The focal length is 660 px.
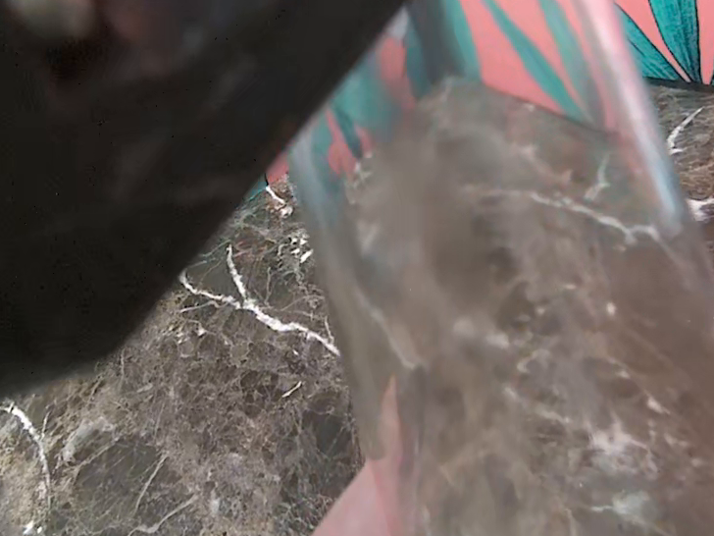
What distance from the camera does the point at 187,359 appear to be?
459 mm

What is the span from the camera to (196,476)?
0.38 m

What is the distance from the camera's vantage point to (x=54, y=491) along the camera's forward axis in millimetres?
408

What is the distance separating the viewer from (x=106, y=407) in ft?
1.48

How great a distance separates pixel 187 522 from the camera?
35.3cm
